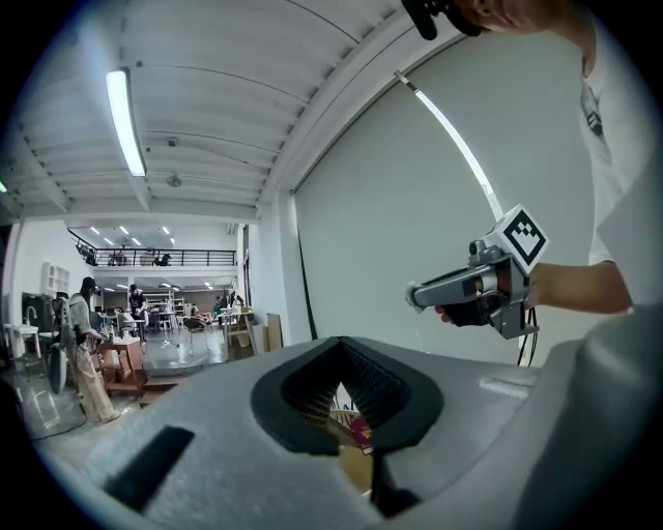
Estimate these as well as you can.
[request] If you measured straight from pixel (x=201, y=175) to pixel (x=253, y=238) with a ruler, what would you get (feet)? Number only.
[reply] 6
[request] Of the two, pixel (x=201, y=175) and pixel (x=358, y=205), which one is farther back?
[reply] pixel (x=201, y=175)
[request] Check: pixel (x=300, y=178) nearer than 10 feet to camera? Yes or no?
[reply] yes
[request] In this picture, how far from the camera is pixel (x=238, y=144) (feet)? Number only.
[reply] 4
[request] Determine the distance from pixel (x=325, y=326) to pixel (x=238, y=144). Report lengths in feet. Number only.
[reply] 7
